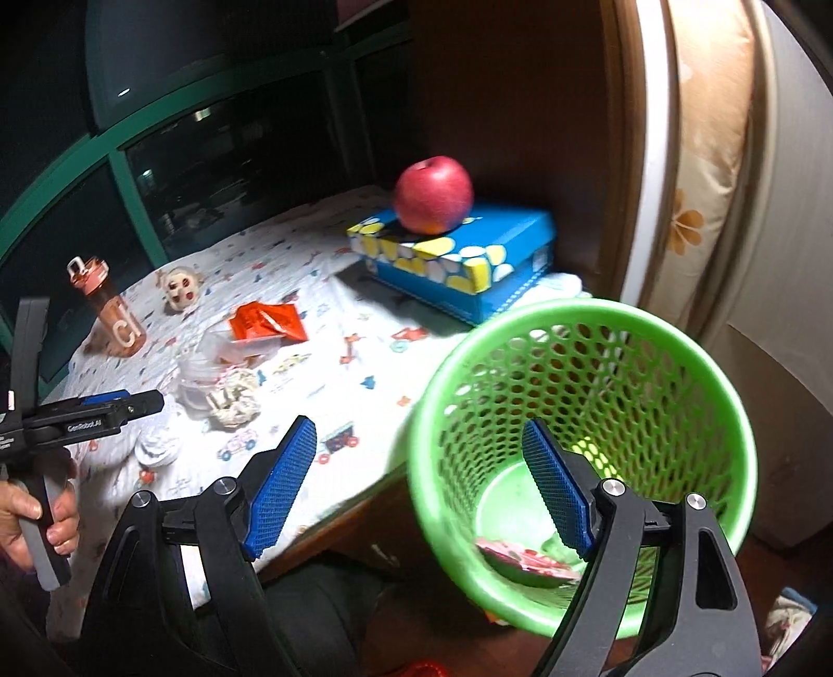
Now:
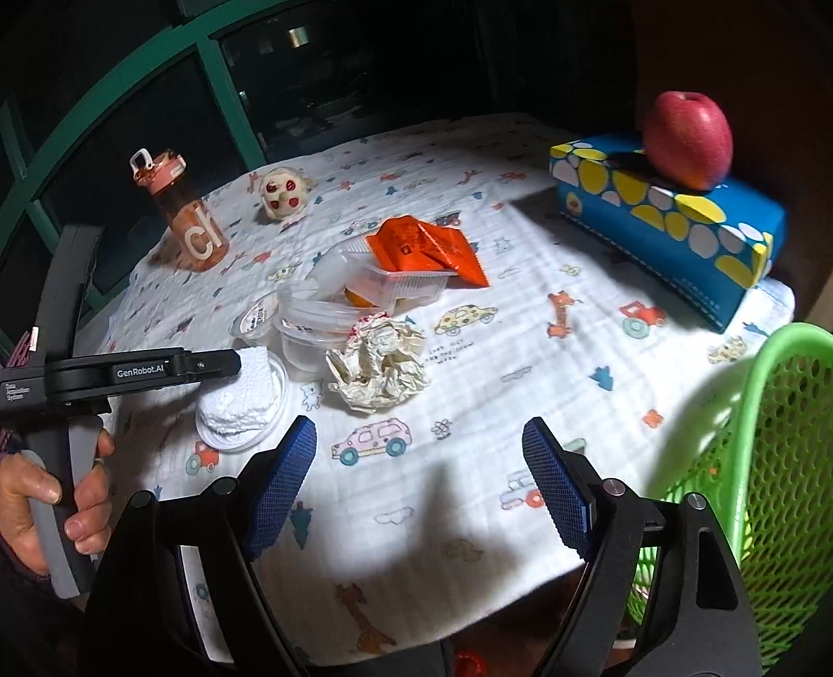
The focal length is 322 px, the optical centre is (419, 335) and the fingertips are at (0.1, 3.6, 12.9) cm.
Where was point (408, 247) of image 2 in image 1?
[250, 323]
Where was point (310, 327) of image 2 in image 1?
[197, 380]
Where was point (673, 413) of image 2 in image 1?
[419, 395]
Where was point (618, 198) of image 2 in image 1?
[385, 258]
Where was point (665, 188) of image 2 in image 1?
[409, 241]
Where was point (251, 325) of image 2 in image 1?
[166, 386]
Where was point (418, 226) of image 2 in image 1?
[258, 308]
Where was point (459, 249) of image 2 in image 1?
[290, 318]
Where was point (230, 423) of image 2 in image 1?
[160, 447]
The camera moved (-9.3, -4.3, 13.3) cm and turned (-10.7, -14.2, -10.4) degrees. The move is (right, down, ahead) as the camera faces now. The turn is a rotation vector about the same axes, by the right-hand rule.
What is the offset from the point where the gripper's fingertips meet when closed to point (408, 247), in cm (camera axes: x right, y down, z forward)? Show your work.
Same point in image 1: (250, 323)
Lens distortion: too large to triangulate
Depth ≈ 24.2 cm
Right of the camera ≈ -0.8 cm
Down from the camera ≈ -6.9 cm
Offset = (right, down, depth) - fingertips = (-0.8, -6.9, 24.2) - (0.1, 3.6, 12.9) = (-0.9, -10.5, 11.3) cm
Would closing now pinch that exact spot? no
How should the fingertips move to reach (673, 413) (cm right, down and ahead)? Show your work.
Same point in image 1: (419, 395)
Lens distortion: too large to triangulate
Depth ≈ 15.0 cm
Right of the camera ≈ 16.0 cm
Down from the camera ≈ 4.9 cm
Offset = (right, down, depth) - fingertips = (16.0, 4.9, 15.0) - (0.1, 3.6, 12.9) = (15.9, 1.3, 2.1) cm
Would closing now pinch that exact spot? no
